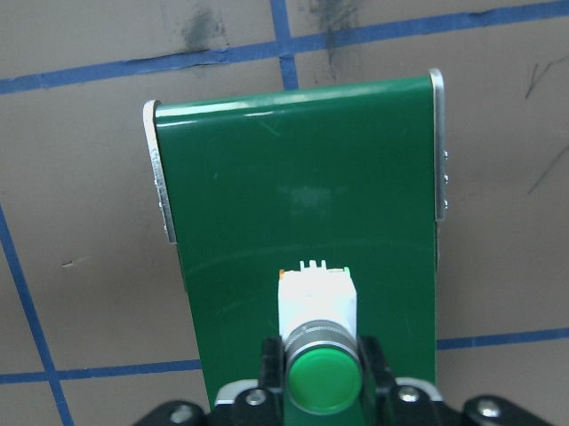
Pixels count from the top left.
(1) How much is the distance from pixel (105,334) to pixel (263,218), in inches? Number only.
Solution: 8
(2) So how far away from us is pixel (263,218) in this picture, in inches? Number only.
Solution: 9
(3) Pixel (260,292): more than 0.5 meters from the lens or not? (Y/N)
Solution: N
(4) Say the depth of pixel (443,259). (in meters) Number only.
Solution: 0.31
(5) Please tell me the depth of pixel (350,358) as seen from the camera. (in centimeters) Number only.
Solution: 14
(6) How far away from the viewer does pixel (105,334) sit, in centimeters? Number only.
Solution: 34
